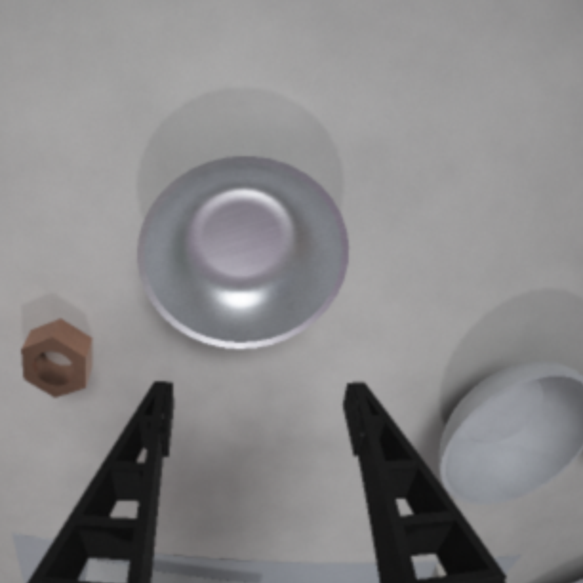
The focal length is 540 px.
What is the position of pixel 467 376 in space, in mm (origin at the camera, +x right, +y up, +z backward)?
(100, -46, -292)

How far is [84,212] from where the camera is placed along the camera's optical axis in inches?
8.65

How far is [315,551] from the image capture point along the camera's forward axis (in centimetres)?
35.7

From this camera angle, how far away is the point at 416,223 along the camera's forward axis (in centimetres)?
24.3

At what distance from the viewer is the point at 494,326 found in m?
0.277

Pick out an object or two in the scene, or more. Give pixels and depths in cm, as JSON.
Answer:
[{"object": "nut", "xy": [50, 370], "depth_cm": 24.8}, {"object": "bowl", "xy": [242, 252], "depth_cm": 23.5}]

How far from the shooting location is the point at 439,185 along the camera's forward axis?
235 millimetres

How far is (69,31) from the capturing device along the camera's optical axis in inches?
7.18

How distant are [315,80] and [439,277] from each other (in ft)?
0.364

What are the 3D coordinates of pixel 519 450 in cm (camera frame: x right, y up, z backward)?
(14.7, -9.8, -31.5)

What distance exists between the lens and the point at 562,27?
20.5 cm

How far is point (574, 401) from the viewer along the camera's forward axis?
0.952 feet
